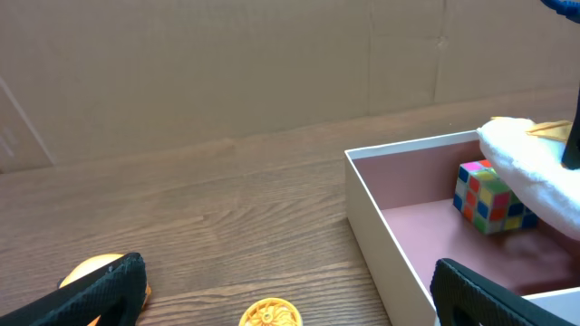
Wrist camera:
Looking at this photo, which side of the yellow disc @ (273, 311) holds the multicoloured puzzle cube @ (486, 202), right or left?
Right.
On a slide of this picture viewed from its reverse side, which way from the multicoloured puzzle cube @ (486, 202) is the yellow disc, right or left?
Right.
Ranked by vertical place in the image, with rank 1 nearest the top edge, which of the yellow disc or the multicoloured puzzle cube @ (486, 202) has the lower-numbered rank?
The multicoloured puzzle cube.
